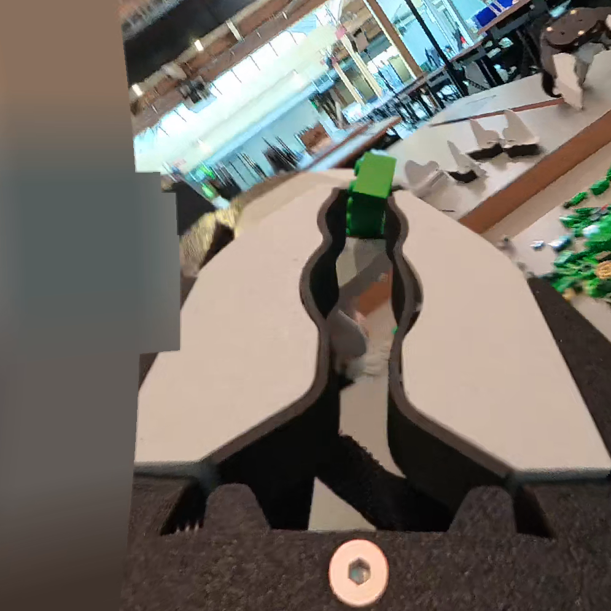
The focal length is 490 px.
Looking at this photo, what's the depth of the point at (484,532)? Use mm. around 58 mm
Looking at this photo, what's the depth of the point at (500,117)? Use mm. around 862 mm
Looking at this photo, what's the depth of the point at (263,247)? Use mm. around 103 mm
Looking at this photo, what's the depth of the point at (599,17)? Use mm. around 564 mm
